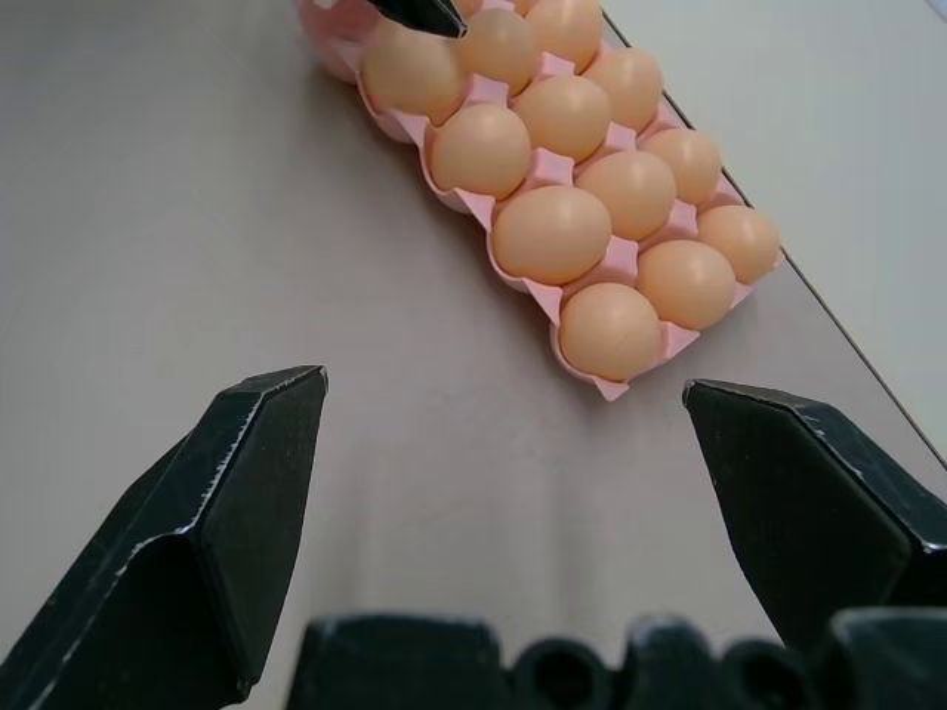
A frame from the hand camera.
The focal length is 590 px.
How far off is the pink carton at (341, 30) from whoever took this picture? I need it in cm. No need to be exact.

25cm or so.

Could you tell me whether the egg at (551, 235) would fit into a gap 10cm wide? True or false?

True.

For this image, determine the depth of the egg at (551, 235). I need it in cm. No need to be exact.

Maybe 22cm.

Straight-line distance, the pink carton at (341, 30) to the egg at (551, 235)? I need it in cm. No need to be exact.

13cm

